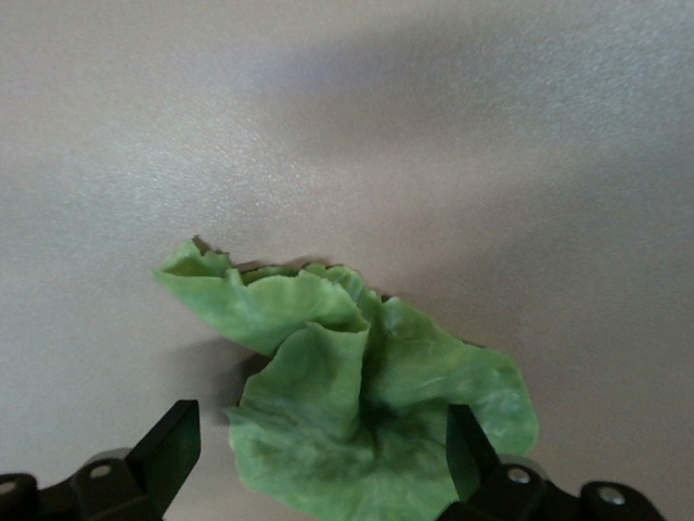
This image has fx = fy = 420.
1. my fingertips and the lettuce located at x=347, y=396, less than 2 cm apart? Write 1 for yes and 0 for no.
0
